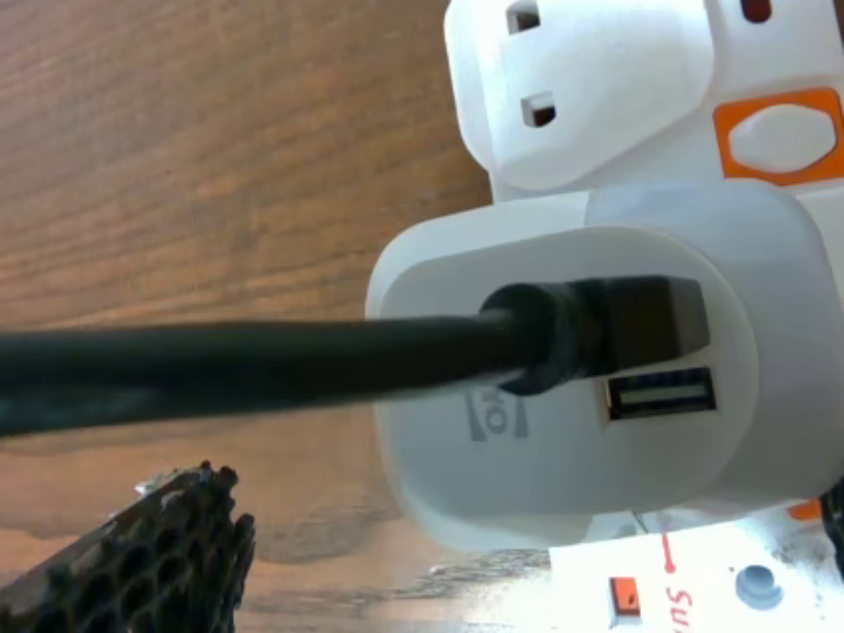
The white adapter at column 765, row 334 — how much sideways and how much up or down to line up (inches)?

The move is 1.3 inches right and 1.3 inches up.

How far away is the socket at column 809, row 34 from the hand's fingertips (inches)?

It measures 3.6 inches.

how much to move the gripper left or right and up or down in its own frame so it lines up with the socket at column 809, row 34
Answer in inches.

The in-plane displacement from the gripper axis to the socket at column 809, row 34 amounts to 2.0 inches right and 2.4 inches up.

